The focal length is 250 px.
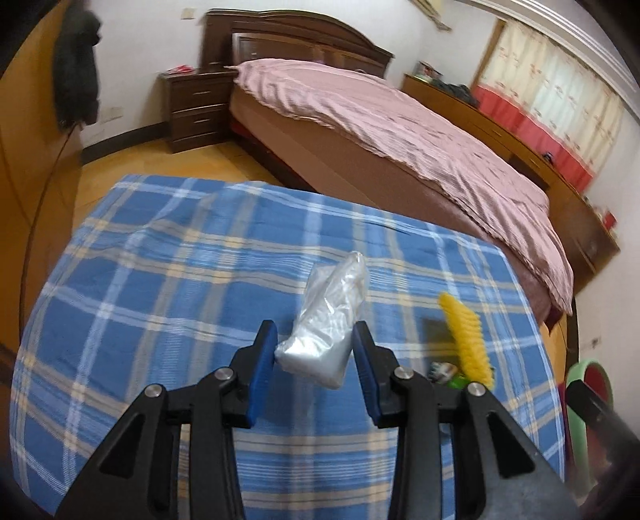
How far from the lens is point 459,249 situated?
279mm

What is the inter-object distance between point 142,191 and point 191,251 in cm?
11.7

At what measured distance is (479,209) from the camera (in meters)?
0.609

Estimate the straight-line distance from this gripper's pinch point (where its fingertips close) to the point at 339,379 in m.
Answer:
0.033

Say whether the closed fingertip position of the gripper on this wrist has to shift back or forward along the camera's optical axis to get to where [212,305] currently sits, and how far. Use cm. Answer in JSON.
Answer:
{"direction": "forward", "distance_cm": 2.7}

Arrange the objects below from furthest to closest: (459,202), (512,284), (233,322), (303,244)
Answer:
1. (459,202)
2. (512,284)
3. (303,244)
4. (233,322)

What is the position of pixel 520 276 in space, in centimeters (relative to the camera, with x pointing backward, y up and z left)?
(-53.8, -3.4, -59.4)

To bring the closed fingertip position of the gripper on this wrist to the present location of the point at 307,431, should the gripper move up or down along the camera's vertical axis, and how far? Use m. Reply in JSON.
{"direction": "down", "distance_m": 0.063}

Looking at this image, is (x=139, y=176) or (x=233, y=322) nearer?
(x=233, y=322)

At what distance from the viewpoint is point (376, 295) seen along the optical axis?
199 millimetres

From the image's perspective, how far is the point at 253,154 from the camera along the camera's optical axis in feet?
4.348

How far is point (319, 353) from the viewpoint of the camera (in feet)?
0.336

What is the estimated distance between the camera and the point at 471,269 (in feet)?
0.852

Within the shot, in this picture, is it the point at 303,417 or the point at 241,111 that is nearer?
the point at 303,417

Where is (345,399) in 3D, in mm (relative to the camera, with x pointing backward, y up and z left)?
(-138, -85, -17)

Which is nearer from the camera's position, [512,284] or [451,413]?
[451,413]

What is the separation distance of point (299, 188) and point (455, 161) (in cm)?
69.3

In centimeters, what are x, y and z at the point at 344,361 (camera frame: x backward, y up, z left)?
(-10.8, -4.5, -1.3)

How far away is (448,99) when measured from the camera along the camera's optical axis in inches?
86.17

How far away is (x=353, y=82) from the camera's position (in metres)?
1.451

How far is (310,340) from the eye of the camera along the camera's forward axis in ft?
0.348

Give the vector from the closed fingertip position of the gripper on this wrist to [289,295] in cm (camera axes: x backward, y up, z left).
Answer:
(-4.9, 1.2, 2.0)

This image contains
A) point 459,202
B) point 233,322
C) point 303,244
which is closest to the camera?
point 233,322

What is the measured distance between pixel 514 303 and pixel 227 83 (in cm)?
165.4

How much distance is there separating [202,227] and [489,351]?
294mm

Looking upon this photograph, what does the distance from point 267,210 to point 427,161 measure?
27.25 inches

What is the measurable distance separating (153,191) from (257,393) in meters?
0.245
